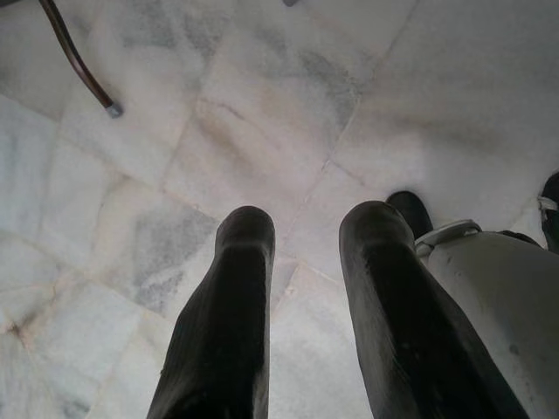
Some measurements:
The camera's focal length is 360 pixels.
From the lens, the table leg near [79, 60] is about 24.1 in away.
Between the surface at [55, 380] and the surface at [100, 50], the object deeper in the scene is the surface at [55, 380].
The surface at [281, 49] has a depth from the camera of 24.1 in.
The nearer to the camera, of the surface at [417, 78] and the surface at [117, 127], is the surface at [417, 78].
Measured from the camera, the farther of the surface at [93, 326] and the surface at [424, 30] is the surface at [93, 326].
